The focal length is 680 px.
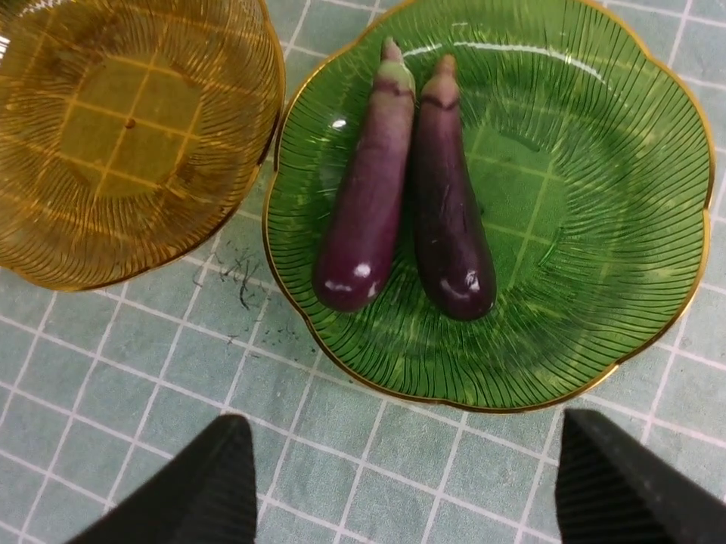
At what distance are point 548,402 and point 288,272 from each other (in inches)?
6.43

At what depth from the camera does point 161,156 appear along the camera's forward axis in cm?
47.4

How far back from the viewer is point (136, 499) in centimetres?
8.9

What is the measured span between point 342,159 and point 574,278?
0.530 feet

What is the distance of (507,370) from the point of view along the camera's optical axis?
383mm

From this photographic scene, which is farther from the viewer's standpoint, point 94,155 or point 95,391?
point 94,155

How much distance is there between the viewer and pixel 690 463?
0.364 meters

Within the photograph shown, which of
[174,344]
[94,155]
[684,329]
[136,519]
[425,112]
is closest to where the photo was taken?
[136,519]

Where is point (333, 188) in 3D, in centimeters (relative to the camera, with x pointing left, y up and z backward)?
(1.9, 5.3, -43.9)

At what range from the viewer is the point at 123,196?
18.61 inches

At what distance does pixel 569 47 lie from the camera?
1.311 feet

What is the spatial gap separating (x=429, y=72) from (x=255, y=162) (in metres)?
0.119

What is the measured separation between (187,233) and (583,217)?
0.245m

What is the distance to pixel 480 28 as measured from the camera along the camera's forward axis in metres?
0.408

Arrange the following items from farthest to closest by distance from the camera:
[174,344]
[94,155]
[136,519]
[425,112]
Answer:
[94,155]
[174,344]
[425,112]
[136,519]

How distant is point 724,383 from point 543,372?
3.90 inches

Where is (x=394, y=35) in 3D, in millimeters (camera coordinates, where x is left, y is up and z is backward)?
(-19, 143, -418)

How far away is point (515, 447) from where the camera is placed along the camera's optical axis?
1.259ft

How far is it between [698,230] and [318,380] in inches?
8.97

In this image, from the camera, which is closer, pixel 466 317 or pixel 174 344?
pixel 466 317

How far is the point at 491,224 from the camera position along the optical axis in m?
0.415

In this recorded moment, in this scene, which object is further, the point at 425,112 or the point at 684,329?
the point at 425,112

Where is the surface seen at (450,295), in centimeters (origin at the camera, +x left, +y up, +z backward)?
(-4.8, -1.3, -37.6)
